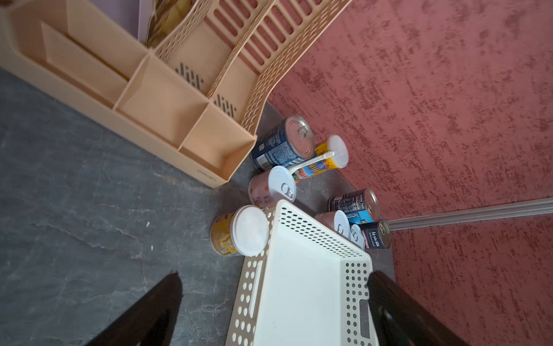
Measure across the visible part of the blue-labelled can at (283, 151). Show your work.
Actual span ≈ 7.6 cm
Edge pixels: (275, 126), (289, 166)
Apparent span = sqrt((289 - 275)^2 + (166 - 126)^2) = 42 px
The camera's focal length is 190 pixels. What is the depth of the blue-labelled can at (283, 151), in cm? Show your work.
Depth = focal length * actual span / apparent span = 190 * 7.6 / 42 = 34.4 cm
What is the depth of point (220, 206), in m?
0.34
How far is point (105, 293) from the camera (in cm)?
21.3
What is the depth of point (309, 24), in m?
0.38
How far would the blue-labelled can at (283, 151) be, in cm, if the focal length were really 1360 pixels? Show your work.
Depth = focal length * actual span / apparent span = 1360 * 7.6 / 42 = 246.1 cm
